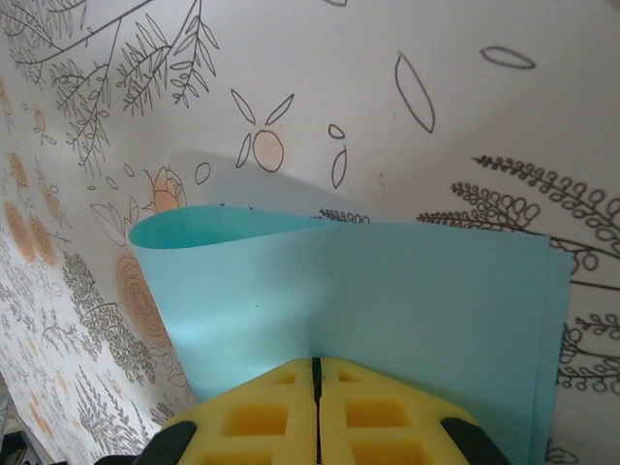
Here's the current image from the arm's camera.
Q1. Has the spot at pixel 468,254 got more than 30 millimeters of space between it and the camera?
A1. yep

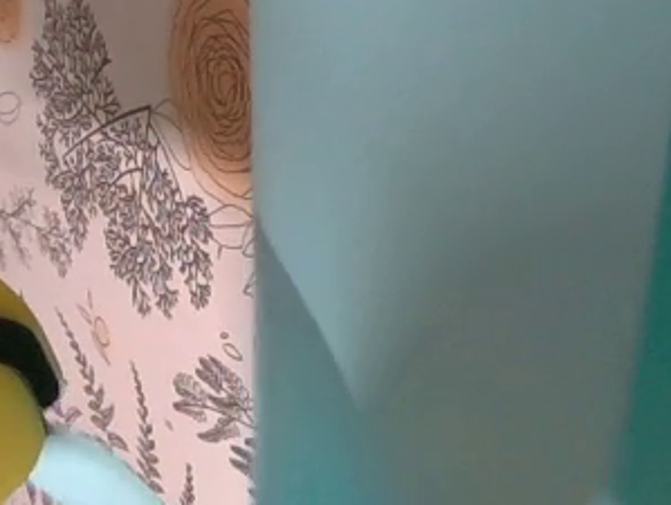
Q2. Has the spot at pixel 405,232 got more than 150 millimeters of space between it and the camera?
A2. nope

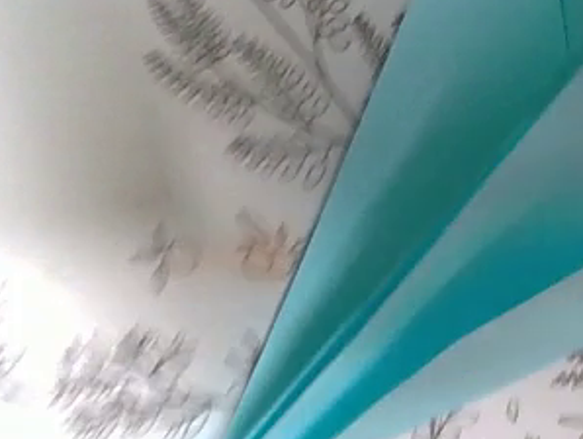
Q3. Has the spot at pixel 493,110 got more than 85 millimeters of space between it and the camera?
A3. yep

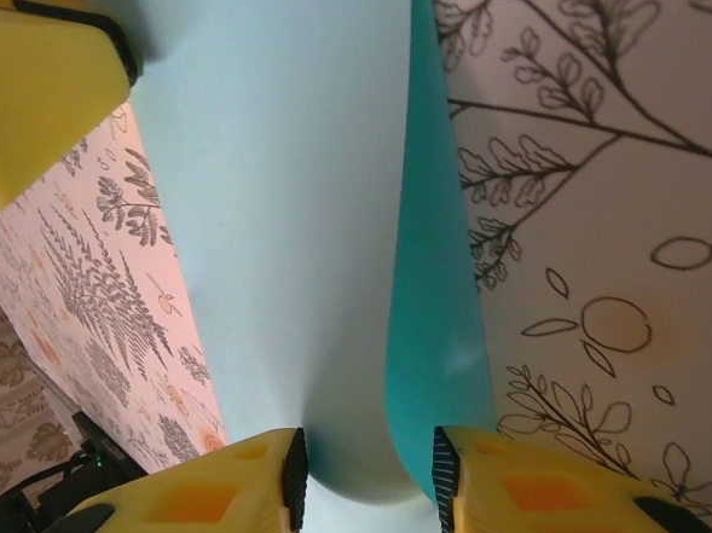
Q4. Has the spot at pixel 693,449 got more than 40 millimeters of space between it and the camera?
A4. yep

